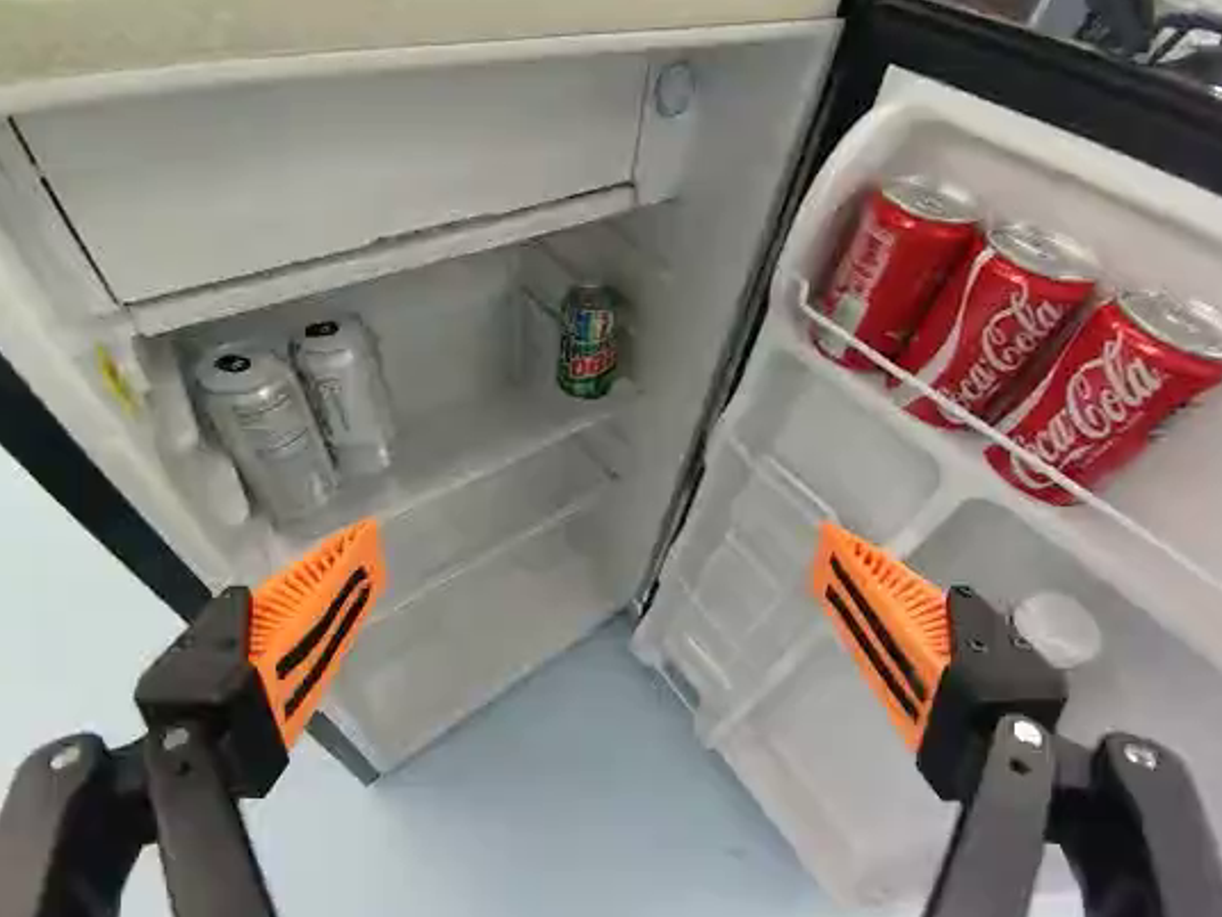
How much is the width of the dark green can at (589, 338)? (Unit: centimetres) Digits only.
6.1
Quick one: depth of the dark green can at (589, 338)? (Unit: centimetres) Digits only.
54.7
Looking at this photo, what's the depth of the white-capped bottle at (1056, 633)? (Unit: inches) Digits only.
12.1
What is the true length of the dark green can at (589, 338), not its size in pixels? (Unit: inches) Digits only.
4.7
